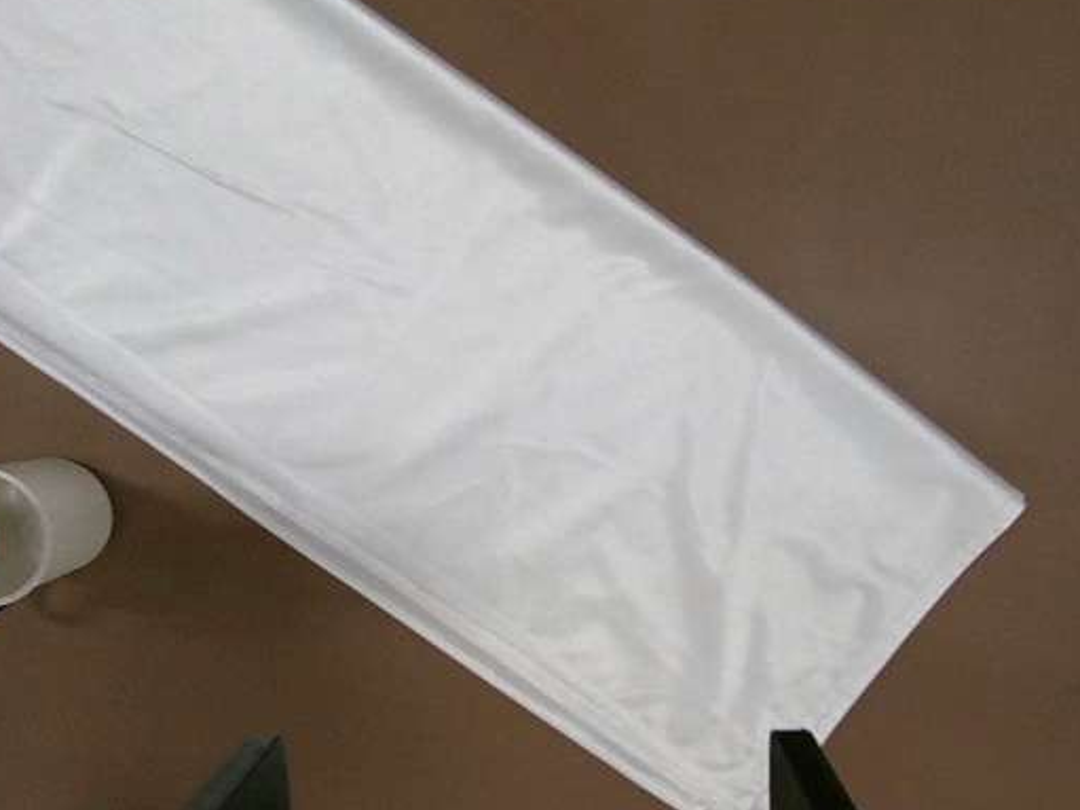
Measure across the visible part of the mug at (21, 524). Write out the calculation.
Physical size ~ 8.5 cm
Edge pixels: (10, 463), (34, 588)
Size in the image = sqrt((34 - 10)**2 + (588 - 463)**2) = 127 px
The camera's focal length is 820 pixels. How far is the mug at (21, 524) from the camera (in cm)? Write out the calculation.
Distance = focal length * physical size / size in the image = 820 * 8.5 / 127 = 54.9 cm
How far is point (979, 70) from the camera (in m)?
0.596
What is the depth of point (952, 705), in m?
0.641
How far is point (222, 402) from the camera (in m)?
0.613
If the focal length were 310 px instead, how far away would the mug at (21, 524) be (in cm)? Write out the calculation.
Distance = focal length * physical size / size in the image = 310 * 8.5 / 127 = 20.7 cm
